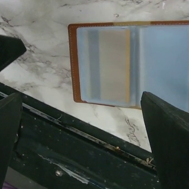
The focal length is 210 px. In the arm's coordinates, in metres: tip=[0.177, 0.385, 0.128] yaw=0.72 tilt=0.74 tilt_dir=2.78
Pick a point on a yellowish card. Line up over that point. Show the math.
Yellowish card: at (113, 65)
Spot straight below the gripper: (118, 68)
Offset right in the picture ≈ -0.006 m
Offset up in the picture ≈ 0.004 m
Picture right, in the arm's axes = (cos(yaw), sin(yaw)) = (cos(0.72), sin(0.72)) = (0.752, 0.659)
Picture up, in the arm's axes = (-sin(yaw), cos(yaw)) = (-0.659, 0.752)
Move = offset right × picture right + offset up × picture up = -0.006 × (0.752, 0.659) + 0.004 × (-0.659, 0.752) = (-0.007, -0.001) m
Goal = tip + move = (0.177, 0.385) + (-0.007, -0.001) = (0.170, 0.384) m
Length of the move = √((-0.007)² + (-0.001)²) = 0.007 m
Lined up to begin with (within 0.02 m)? 0.007 < 0.02, so yes
